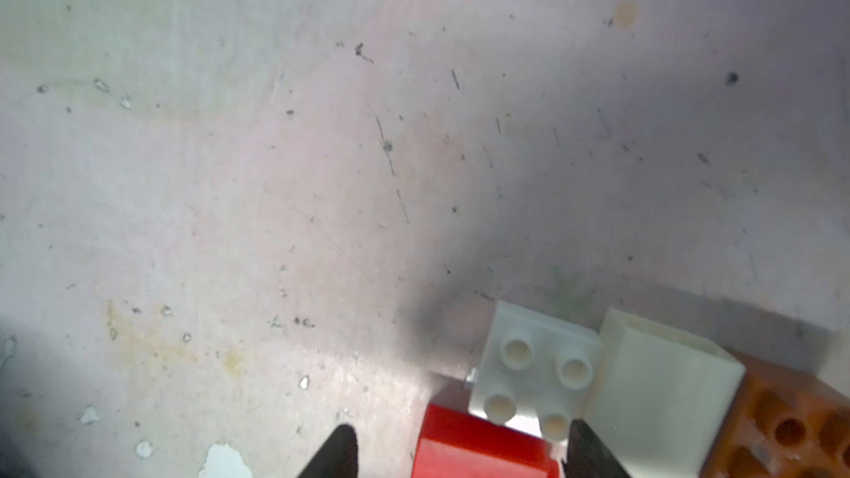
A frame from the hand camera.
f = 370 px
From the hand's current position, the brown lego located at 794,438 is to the right.
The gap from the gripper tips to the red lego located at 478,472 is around 21 millimetres.
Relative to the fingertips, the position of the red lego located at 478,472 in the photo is lower.
